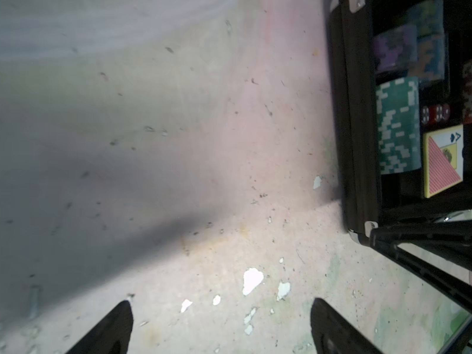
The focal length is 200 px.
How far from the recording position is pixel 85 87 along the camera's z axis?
0.326 ft

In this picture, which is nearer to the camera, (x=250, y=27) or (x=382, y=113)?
(x=250, y=27)

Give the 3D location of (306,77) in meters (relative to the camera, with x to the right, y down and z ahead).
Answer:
(0.057, -0.077, 0.169)

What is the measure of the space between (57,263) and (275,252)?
0.142 meters

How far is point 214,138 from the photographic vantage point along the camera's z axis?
0.134 metres

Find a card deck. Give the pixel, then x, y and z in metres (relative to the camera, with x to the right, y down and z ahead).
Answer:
[442,163], at (0.218, -0.014, 0.224)

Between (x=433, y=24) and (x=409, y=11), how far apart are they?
2.1cm

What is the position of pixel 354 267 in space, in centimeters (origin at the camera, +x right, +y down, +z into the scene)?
(12.3, 8.9, 21.3)

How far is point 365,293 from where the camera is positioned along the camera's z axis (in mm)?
225

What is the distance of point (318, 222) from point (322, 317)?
0.109 meters

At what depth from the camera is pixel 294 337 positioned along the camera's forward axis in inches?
6.99

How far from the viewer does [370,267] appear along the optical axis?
226mm

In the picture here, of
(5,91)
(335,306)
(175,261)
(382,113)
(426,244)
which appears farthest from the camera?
(335,306)

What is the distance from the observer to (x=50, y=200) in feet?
0.309

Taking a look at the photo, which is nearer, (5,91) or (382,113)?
(5,91)

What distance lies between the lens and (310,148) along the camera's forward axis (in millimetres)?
176

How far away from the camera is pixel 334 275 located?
7.84 inches

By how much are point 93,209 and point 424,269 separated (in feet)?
0.664
